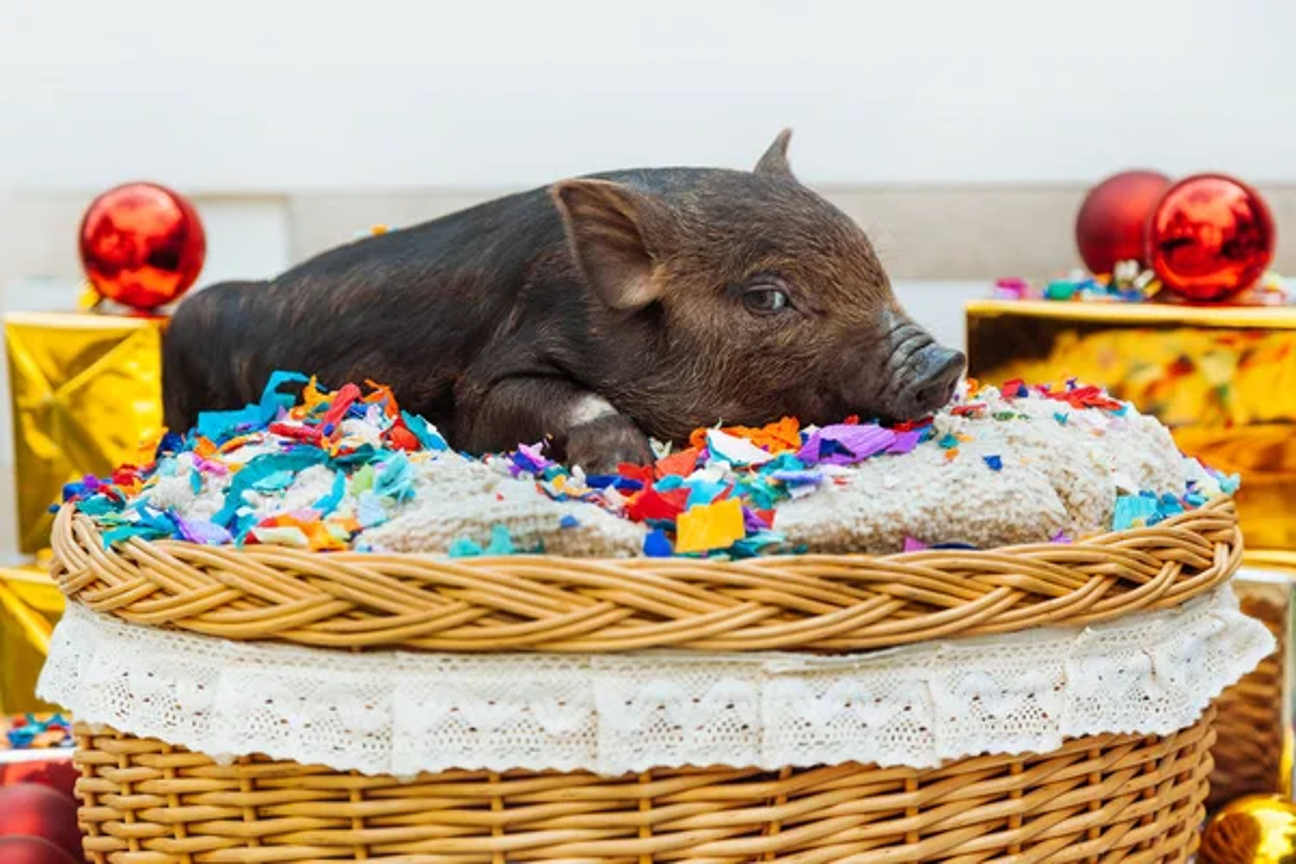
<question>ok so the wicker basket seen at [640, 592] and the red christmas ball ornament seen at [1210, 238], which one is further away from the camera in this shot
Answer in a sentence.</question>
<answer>The red christmas ball ornament is further.</answer>
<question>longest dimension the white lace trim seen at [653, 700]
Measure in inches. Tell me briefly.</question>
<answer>16.0 inches.</answer>
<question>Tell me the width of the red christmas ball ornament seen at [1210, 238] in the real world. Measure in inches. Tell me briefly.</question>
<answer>About 2.4 inches across.</answer>
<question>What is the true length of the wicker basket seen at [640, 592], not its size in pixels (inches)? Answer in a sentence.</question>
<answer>I'd guess 15.2 inches.</answer>
